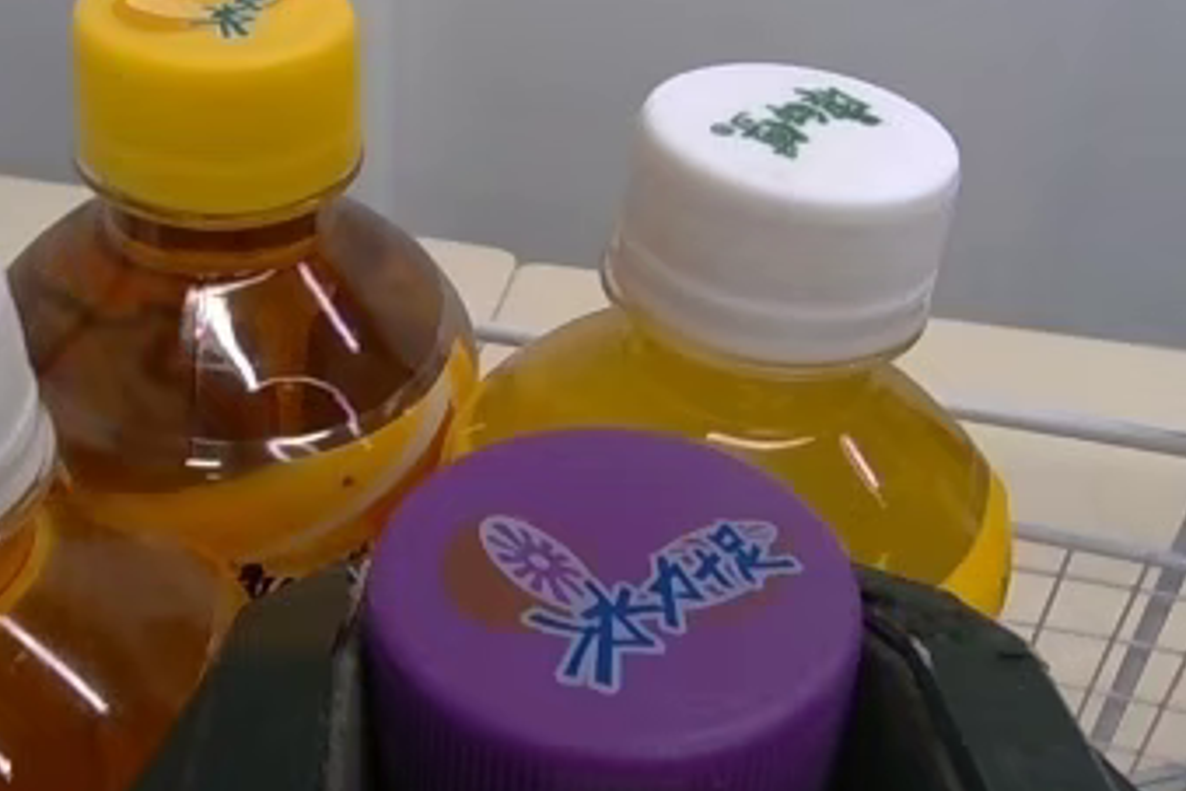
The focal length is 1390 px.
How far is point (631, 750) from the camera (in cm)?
7.4
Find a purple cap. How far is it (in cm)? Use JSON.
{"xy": [610, 614], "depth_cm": 8.2}
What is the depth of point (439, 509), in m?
0.091
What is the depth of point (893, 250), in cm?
11.6
